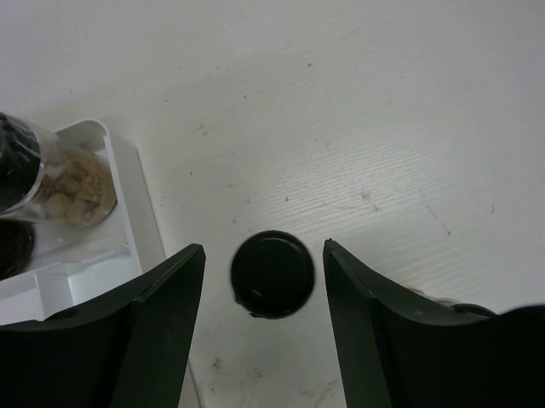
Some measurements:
Input: gap between jaw tips and the loose bottle near (272, 273)? A rough figure will do. Spell it out.
Output: one centimetre
